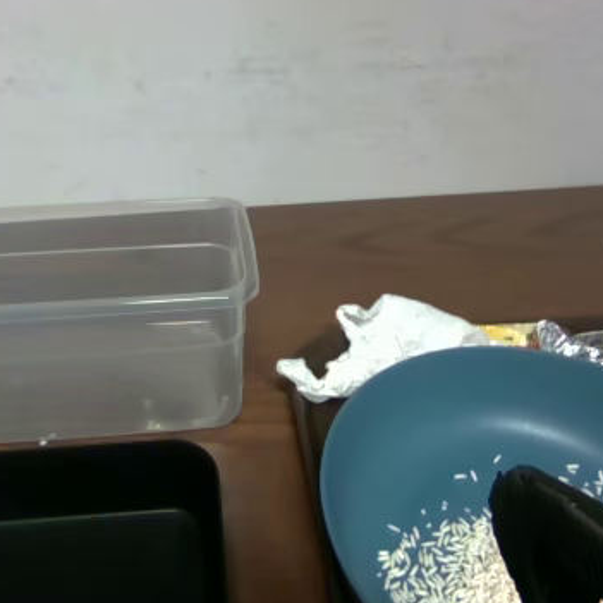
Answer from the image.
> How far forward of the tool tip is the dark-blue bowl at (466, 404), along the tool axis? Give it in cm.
18.3 centimetres from the fingertips.
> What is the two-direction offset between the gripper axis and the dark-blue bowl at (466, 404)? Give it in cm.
Move the gripper 13.0 centimetres right and 11.6 centimetres down.
